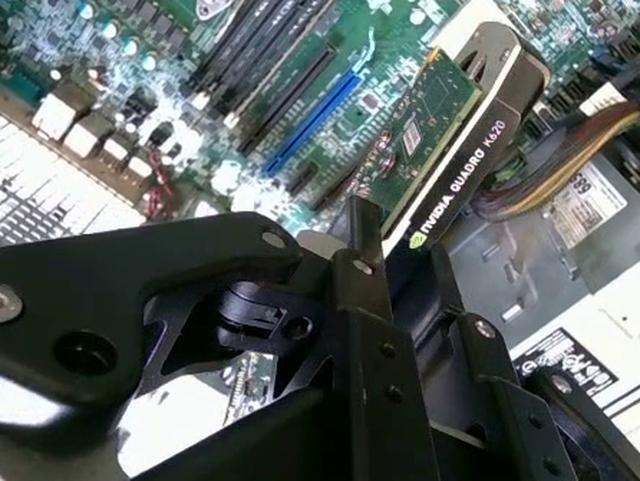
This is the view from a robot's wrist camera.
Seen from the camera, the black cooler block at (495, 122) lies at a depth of 0.13 metres.
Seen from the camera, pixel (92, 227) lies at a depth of 0.33 metres.
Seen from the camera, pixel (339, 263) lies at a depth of 0.11 metres.
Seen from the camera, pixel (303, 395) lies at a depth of 0.08 metres.
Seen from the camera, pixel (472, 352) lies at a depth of 0.11 metres.
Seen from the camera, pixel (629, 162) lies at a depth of 0.29 metres.
